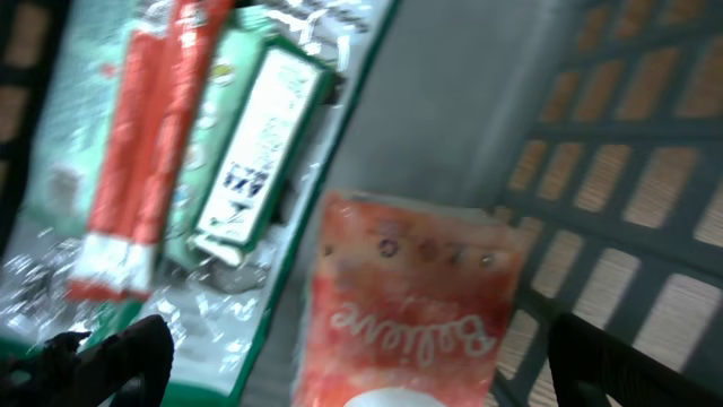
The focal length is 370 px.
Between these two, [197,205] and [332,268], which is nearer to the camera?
[332,268]

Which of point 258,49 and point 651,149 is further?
point 258,49

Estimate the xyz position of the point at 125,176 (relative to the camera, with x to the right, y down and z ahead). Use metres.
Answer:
(-0.097, -0.011, 0.149)

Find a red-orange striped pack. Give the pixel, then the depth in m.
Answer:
(148,135), 0.147 m

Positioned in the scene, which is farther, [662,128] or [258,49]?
[258,49]

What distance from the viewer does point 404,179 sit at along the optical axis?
0.200 m

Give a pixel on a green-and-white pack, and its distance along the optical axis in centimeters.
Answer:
(254, 147), 15.5 centimeters

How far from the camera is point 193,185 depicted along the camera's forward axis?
162mm

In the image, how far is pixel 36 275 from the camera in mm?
183

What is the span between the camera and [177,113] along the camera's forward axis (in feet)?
0.481

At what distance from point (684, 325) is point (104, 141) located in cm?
21.0

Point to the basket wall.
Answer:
[633, 193]

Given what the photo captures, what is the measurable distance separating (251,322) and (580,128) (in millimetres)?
188

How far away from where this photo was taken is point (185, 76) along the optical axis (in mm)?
144

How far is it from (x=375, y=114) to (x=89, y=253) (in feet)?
0.476

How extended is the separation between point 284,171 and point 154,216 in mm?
58

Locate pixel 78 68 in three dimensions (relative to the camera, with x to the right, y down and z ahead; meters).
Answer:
(-0.119, -0.057, 0.151)

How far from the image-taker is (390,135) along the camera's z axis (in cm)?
19.6

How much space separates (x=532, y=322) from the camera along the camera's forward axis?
0.142 metres

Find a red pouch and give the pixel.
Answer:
(418, 295)

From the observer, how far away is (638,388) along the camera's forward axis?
6.3 centimetres
